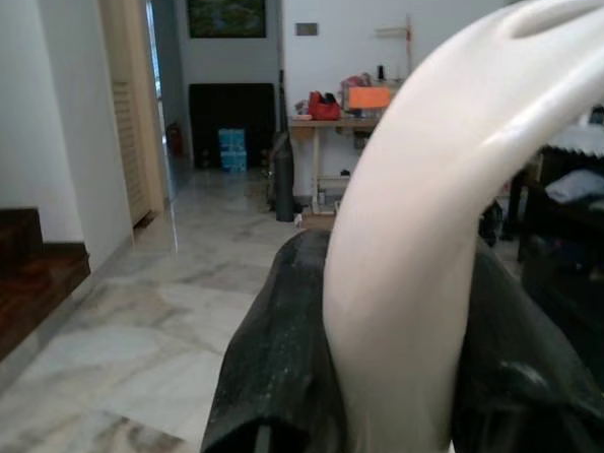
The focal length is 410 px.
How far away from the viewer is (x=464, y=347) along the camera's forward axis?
61 millimetres

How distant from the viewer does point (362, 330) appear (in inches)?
2.18

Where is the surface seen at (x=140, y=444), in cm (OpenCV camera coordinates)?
(-43.8, 59.1, 111.7)

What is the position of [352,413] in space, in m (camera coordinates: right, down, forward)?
(0.008, 0.028, 0.062)

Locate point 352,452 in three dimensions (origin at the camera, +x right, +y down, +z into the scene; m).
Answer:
(0.008, 0.036, 0.065)

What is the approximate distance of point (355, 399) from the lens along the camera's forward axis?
0.060m

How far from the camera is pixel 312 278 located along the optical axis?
0.217ft

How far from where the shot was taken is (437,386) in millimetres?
60

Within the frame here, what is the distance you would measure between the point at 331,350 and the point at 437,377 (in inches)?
0.63

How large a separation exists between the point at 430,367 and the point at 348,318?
0.014 m

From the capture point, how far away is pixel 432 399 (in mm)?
61

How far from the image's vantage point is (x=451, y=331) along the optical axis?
57 mm

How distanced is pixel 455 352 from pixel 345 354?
1.6 centimetres

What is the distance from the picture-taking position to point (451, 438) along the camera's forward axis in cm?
6.6

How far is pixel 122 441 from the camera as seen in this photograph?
1.127 metres
